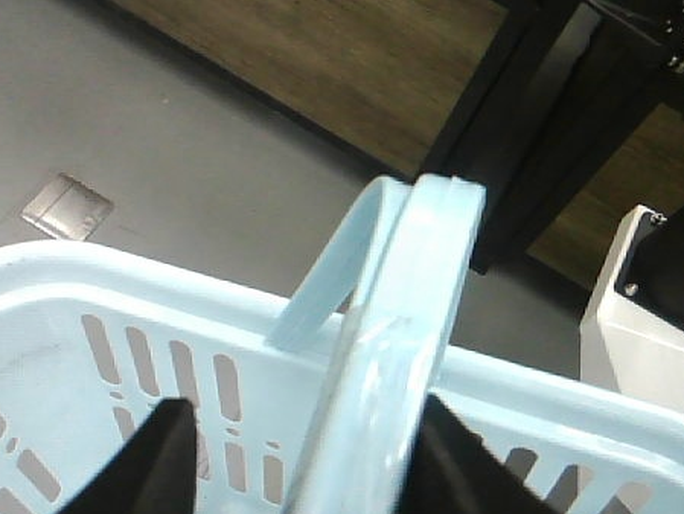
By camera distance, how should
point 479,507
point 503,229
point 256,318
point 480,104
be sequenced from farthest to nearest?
point 503,229 → point 480,104 → point 256,318 → point 479,507

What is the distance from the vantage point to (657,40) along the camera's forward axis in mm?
387

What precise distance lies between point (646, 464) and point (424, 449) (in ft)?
0.586

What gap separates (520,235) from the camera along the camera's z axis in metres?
1.308

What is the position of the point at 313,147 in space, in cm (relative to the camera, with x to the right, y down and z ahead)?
(-5.7, -21.5, 147.5)

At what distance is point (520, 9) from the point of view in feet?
3.283

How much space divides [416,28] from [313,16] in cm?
17.3

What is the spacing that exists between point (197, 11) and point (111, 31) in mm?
296

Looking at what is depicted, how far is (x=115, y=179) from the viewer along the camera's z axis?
52.33 inches

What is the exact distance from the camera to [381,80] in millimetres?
1201

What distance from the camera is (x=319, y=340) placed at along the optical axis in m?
0.247

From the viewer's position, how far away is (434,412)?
0.111 meters

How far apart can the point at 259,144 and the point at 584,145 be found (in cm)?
61.2

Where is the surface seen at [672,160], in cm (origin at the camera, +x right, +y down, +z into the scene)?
(44.2, -12.9, 104.7)

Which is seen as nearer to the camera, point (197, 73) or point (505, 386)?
point (505, 386)

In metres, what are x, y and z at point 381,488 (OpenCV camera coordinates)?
(0.004, 0.024, 0.079)

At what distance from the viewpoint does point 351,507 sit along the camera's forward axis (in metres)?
0.073

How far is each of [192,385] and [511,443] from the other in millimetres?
115

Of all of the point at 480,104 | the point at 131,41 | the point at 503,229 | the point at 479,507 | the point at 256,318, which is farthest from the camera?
the point at 131,41

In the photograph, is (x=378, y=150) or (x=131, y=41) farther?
(x=131, y=41)

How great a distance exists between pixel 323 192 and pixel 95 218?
16.58 inches

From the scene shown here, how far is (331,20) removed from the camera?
1160mm

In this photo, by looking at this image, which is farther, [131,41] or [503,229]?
[131,41]
